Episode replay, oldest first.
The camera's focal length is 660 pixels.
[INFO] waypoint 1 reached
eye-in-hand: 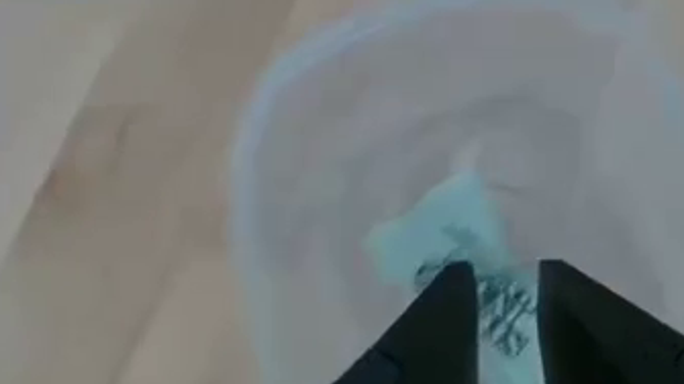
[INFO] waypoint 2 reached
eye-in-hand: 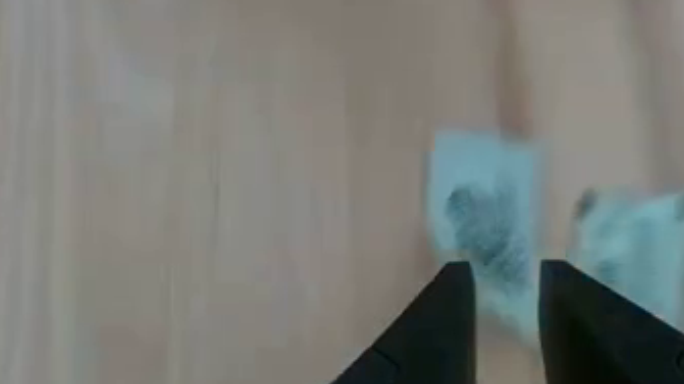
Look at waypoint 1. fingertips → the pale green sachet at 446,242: 6.3 centimeters
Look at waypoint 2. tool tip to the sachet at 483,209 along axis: 7.6 centimeters
